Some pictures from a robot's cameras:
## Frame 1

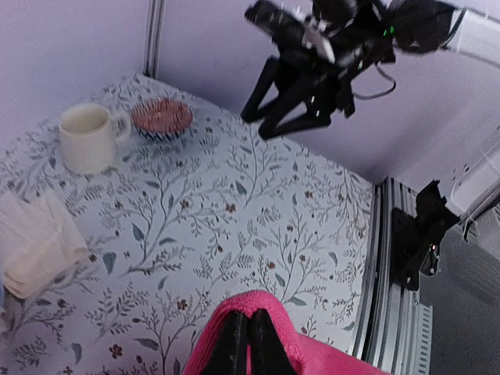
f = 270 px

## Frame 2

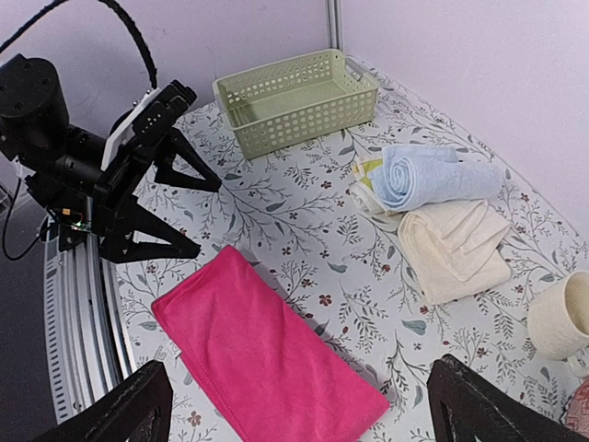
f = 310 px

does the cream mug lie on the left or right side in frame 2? Right
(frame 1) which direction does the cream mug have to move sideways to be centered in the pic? Right
